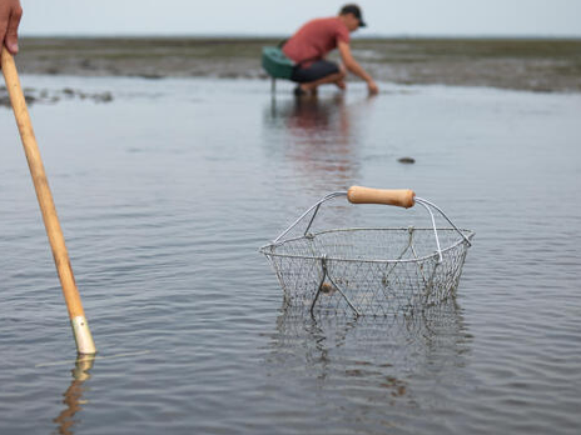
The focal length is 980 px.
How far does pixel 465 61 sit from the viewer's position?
37.7 meters

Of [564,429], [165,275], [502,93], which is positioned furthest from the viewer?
[502,93]

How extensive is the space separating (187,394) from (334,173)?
5.58 m

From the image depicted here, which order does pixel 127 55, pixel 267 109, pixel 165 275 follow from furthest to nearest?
1. pixel 127 55
2. pixel 267 109
3. pixel 165 275

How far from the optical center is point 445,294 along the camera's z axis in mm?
4309

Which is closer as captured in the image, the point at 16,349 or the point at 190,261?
the point at 16,349

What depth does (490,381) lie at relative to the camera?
3268 millimetres

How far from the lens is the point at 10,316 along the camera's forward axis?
12.9ft

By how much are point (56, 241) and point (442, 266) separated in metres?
1.69

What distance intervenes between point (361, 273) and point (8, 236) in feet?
6.85

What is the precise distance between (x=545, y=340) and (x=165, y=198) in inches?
152

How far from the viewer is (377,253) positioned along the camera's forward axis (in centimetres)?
540

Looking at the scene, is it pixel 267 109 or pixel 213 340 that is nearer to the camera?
pixel 213 340

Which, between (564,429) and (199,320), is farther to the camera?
(199,320)

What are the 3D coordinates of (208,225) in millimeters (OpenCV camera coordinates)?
(-502, 50, 6007)

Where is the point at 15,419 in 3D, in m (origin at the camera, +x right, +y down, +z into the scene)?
(-0.80, 0.59, 2.82)

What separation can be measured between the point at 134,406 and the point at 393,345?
1.11 meters

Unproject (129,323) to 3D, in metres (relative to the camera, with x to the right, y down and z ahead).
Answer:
(-0.63, 0.42, 3.86)

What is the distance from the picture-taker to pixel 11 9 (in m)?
3.68

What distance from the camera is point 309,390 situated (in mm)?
3138

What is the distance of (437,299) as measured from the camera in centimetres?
429

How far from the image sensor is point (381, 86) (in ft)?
79.9

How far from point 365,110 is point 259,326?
12.5m
